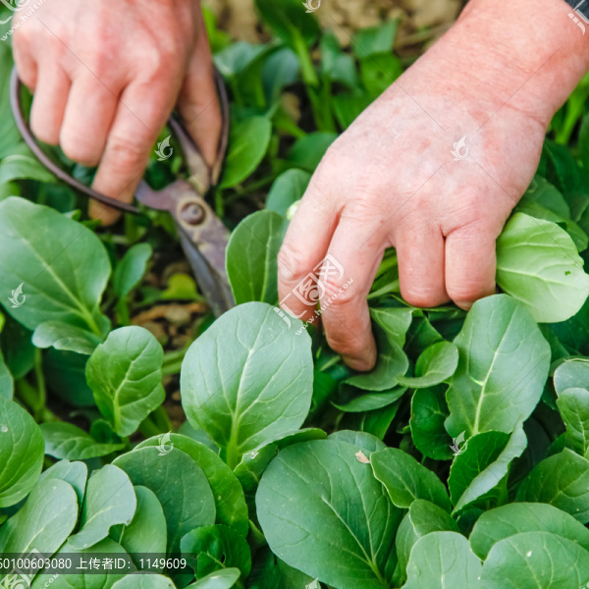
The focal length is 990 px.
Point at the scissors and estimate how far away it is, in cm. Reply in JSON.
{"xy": [169, 199], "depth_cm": 49.7}
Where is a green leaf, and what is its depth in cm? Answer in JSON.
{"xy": [246, 379], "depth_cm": 41.9}
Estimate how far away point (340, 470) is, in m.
0.404
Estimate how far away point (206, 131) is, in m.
0.526
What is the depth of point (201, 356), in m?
0.419
